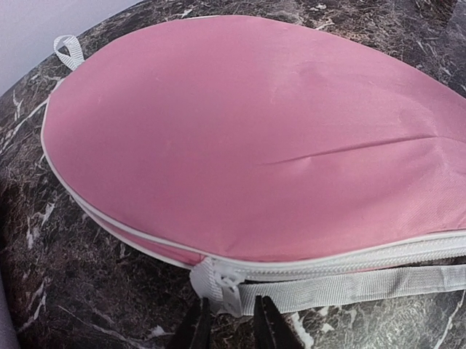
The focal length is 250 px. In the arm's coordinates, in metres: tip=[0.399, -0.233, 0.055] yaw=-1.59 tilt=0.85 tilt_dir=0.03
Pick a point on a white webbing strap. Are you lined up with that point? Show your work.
White webbing strap: pixel (71, 61)
Where the gripper would land, going straight down: (235, 302)
Gap right in the image ~ -0.184 m
Gap up in the image ~ 0.229 m
Image right, in the arm's axes = (cos(yaw), sin(yaw)) = (cos(-1.59), sin(-1.59)) = (-0.019, -1.000)
Image up, in the arm's axes = (-sin(yaw), cos(yaw)) = (1.000, -0.019)
Move = gap right * image right + gap up * image up = -0.184 * (-0.019, -1.000) + 0.229 * (1.000, -0.019) = (0.232, 0.180) m
New position = tip + move = (0.399, -0.233) + (0.232, 0.180) = (0.631, -0.053) m
Length of the move = sqrt(0.232**2 + 0.180**2) = 0.294 m
Lined up (within 0.02 m)? 0.294 >= 0.02, so no
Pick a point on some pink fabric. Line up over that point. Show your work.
Pink fabric: pixel (248, 138)
Where the gripper would land, going straight down: (235, 302)
Gap right in the image ~ 0.010 m
Gap up in the image ~ 0.095 m
Image right, in the arm's axes = (cos(yaw), sin(yaw)) = (cos(-1.59), sin(-1.59)) = (-0.019, -1.000)
Image up, in the arm's axes = (-sin(yaw), cos(yaw)) = (1.000, -0.019)
Move = gap right * image right + gap up * image up = 0.010 * (-0.019, -1.000) + 0.095 * (1.000, -0.019) = (0.095, -0.012) m
New position = tip + move = (0.399, -0.233) + (0.095, -0.012) = (0.494, -0.245) m
Length of the move = sqrt(0.095**2 + (-0.012)**2) = 0.096 m
Lined up already (within 0.02 m)? 0.096 >= 0.02, so no
